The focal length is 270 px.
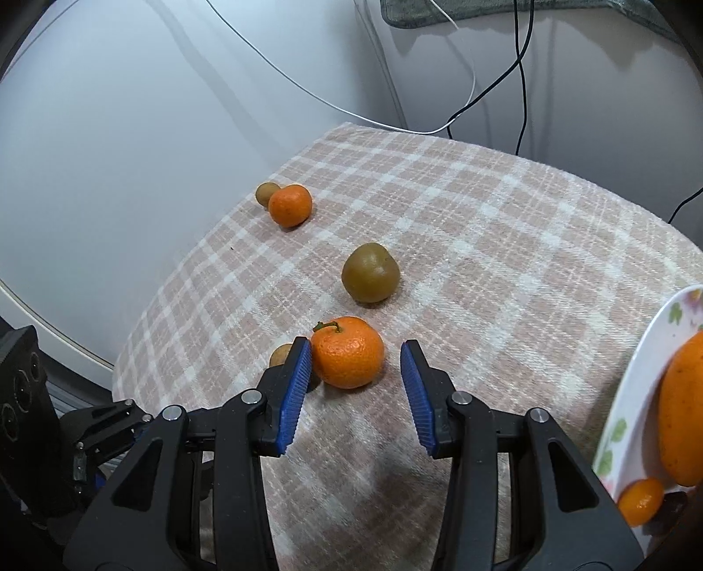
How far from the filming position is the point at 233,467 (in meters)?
0.05

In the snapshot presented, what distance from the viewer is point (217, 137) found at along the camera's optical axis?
0.25 metres

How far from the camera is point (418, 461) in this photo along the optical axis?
99 mm

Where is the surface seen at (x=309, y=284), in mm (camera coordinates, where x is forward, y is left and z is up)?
(184, 30, -5)

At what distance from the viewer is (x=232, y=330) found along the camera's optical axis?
18.3cm

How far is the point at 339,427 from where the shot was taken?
0.396 feet

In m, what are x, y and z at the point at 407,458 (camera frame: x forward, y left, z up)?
(0.101, -0.024, -0.082)

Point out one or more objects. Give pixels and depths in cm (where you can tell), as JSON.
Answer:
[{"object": "stemmed mandarin", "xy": [348, 352], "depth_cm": 11.7}, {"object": "flowered plate", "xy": [633, 395]}, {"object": "small orange fruit", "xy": [640, 501]}]

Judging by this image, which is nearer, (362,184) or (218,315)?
(218,315)

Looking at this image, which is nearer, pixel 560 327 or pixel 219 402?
pixel 560 327

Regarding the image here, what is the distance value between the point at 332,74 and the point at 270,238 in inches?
10.45

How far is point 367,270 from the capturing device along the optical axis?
0.473ft

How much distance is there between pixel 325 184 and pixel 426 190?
0.10 meters

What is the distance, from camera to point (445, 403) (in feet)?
0.24

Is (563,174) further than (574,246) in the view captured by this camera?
Yes

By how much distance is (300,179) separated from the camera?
280 mm

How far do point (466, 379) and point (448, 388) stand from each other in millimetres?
41

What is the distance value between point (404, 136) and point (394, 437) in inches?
10.79
